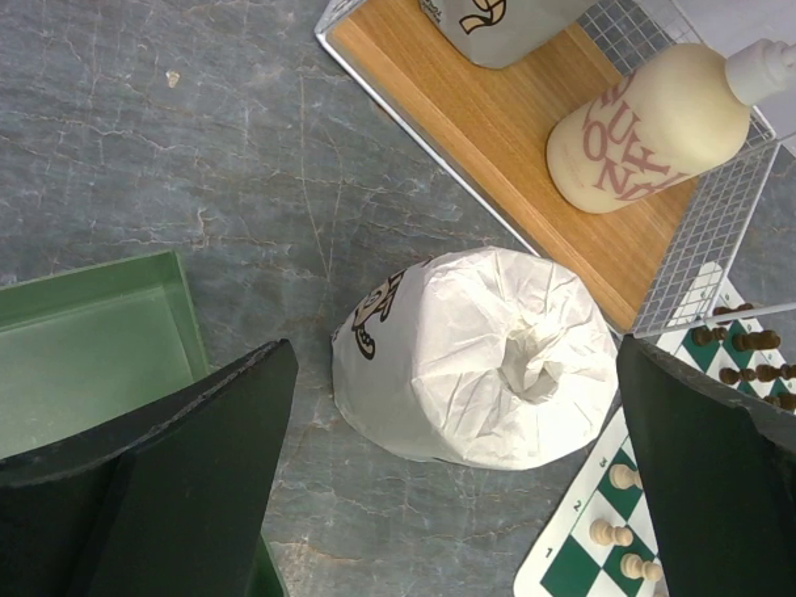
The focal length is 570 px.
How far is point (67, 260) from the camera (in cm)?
26.2
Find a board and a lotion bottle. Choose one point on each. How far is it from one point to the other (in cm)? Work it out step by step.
Board: pixel (571, 567), depth: about 36.7 cm
Lotion bottle: pixel (660, 130), depth: about 32.6 cm
Difference across the image: about 27.7 cm
Depth difference = 36.7 - 32.6 = 4.1 cm
Straight-line distance = sqrt(difference across the image^2 + depth difference^2) = sqrt(27.7^2 + 4.1^2) = 28.0 cm
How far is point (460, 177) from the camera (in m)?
0.383
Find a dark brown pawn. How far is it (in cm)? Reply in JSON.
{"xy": [765, 340], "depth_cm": 47.8}
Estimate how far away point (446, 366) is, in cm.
22.9
